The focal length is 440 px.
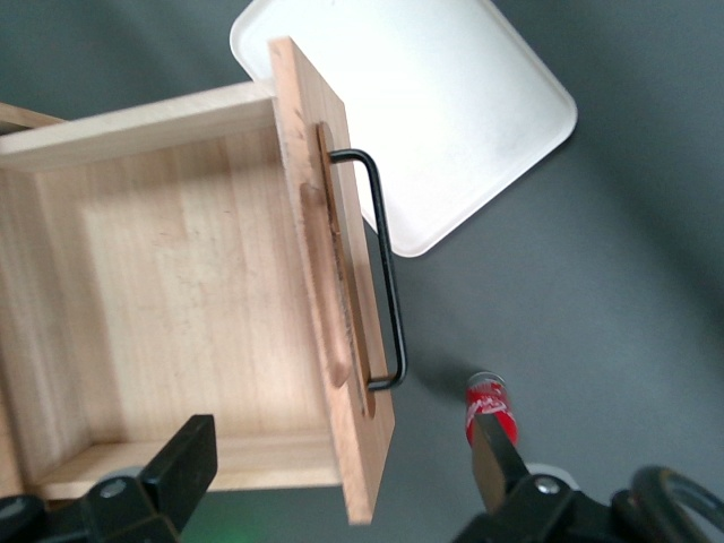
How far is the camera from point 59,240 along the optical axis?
0.38m

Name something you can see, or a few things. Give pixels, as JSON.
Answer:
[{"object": "handle", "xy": [390, 283]}]

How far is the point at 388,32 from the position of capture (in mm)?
526

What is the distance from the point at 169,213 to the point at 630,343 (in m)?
0.53

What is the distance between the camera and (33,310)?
1.127 ft

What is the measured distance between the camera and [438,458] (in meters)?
0.58

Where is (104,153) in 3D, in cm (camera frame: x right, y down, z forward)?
(-22.1, -10.0, 36.3)

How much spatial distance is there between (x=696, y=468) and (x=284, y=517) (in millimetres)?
547

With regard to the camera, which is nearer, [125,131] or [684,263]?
[125,131]

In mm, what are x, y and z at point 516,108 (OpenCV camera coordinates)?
(175, -192, 509)

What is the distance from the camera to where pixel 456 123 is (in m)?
0.52

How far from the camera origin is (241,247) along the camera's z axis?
37.4 cm

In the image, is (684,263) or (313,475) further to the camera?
(684,263)

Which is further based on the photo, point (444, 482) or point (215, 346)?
point (444, 482)

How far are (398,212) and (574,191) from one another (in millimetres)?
208

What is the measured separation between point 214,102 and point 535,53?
0.38m

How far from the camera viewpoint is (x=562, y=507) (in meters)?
0.09

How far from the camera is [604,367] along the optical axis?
52.7cm
